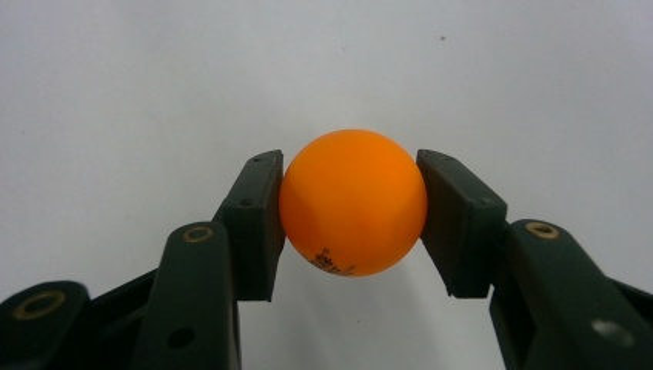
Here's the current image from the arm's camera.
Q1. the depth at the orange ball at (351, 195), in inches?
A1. 3.4

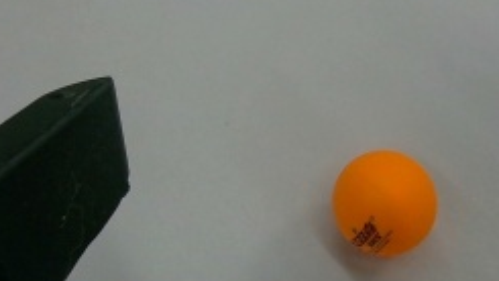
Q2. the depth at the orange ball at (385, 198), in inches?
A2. 6.1

